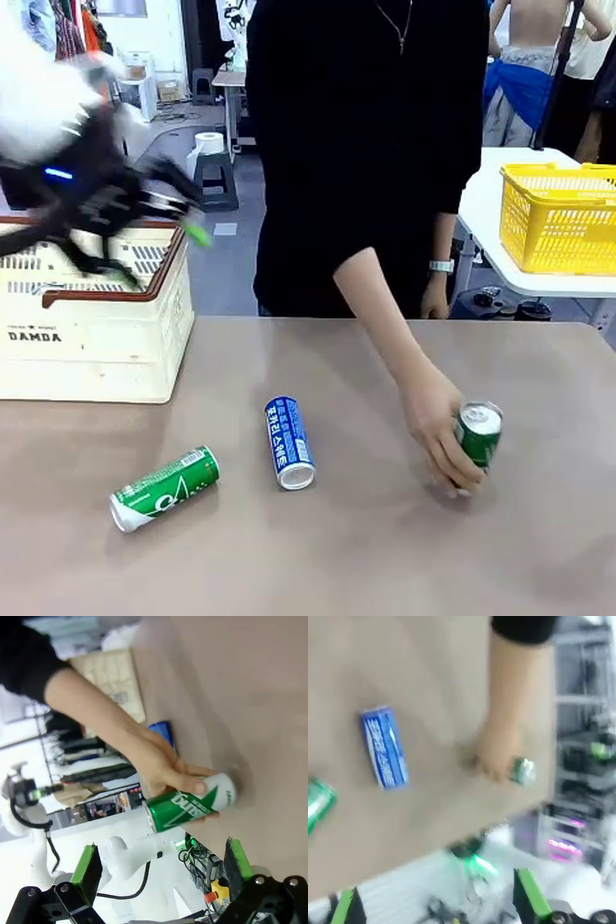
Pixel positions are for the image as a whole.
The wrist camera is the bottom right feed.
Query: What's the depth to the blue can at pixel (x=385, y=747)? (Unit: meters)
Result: About 0.430m.
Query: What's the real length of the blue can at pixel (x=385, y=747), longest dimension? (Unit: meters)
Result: close to 0.130m
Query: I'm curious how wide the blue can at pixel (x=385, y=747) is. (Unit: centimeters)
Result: Close to 5.2cm.
